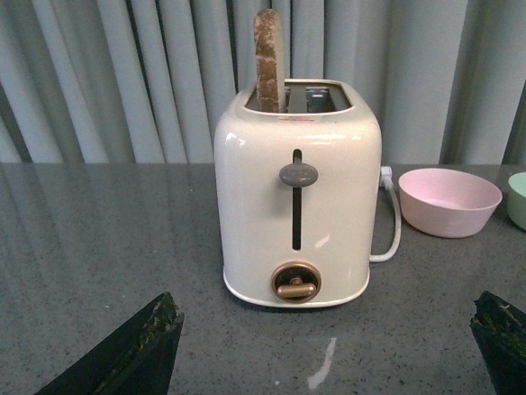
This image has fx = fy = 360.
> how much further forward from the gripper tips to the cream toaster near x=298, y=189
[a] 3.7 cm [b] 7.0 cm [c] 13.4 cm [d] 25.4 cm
c
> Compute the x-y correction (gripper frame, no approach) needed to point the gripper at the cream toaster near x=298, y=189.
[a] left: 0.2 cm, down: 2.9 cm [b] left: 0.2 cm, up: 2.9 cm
a
